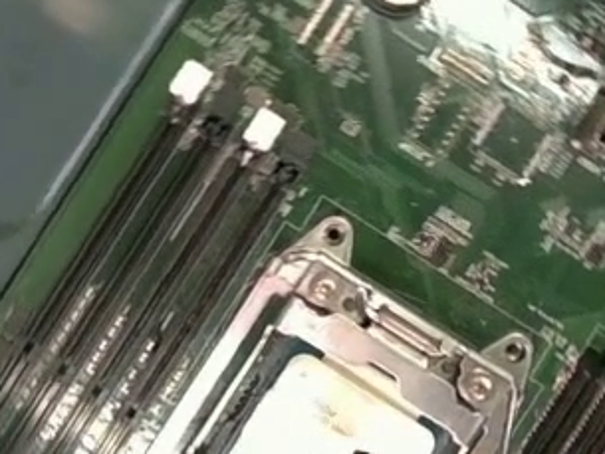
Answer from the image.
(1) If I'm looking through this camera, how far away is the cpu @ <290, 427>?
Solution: 19.9 centimeters
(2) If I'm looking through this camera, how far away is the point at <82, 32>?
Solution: 14.5 centimeters
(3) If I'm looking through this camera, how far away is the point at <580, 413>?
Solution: 20.5 centimeters
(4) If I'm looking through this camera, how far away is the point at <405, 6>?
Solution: 19.8 centimeters
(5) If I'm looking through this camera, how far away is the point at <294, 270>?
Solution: 20.2 centimeters
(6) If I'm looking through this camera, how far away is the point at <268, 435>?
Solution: 19.9 centimeters
